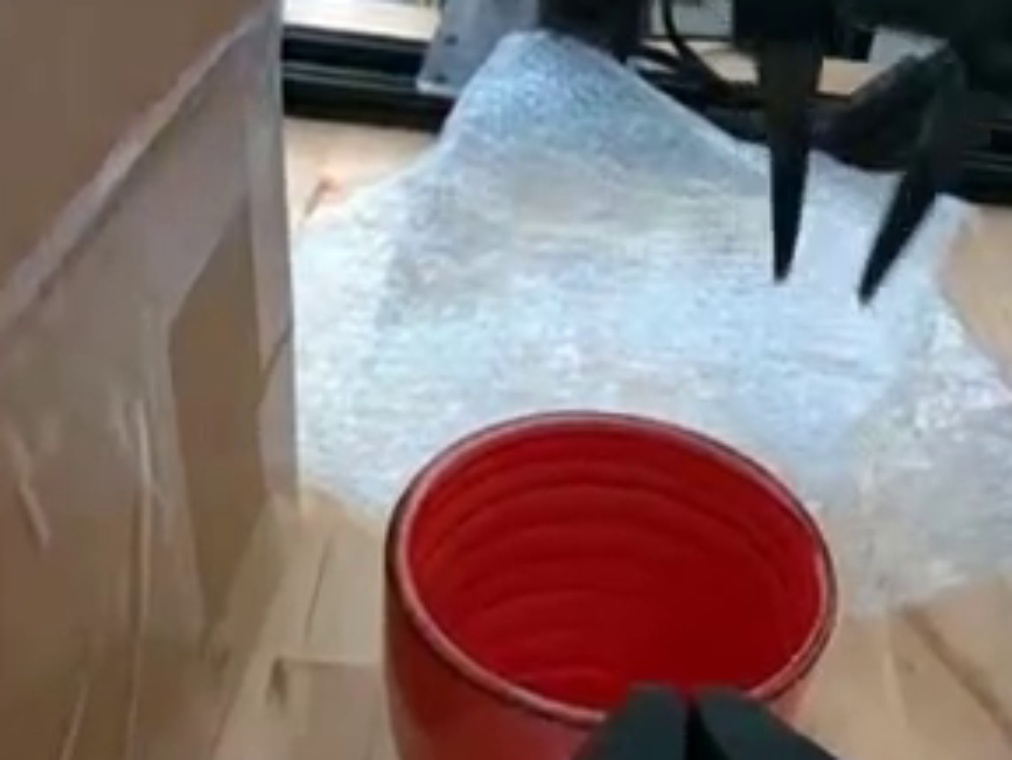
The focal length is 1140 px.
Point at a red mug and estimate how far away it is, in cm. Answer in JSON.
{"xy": [607, 611], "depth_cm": 26.6}
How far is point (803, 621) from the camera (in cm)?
22.6
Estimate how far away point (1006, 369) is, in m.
0.484
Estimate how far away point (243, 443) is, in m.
0.293
